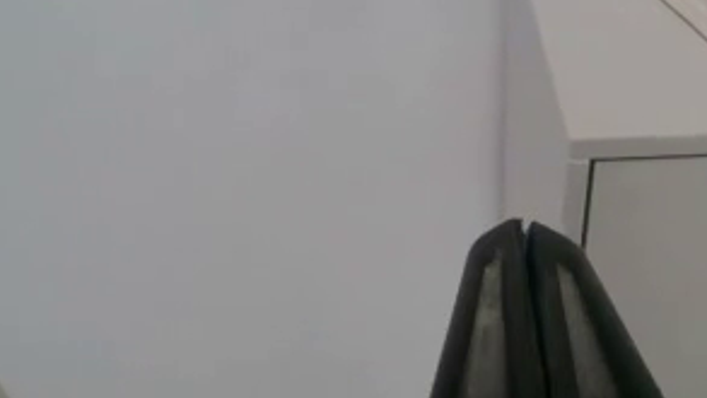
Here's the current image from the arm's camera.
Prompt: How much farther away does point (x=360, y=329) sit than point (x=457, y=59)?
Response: around 17.8 centimeters

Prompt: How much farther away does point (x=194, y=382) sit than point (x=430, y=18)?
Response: around 25.2 centimeters

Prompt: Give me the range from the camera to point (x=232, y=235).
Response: around 74.3 centimeters

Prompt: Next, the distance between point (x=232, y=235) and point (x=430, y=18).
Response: around 27.3 centimeters

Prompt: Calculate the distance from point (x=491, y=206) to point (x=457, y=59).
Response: around 14.5 centimeters

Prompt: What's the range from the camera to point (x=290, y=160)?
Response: around 69.4 centimeters

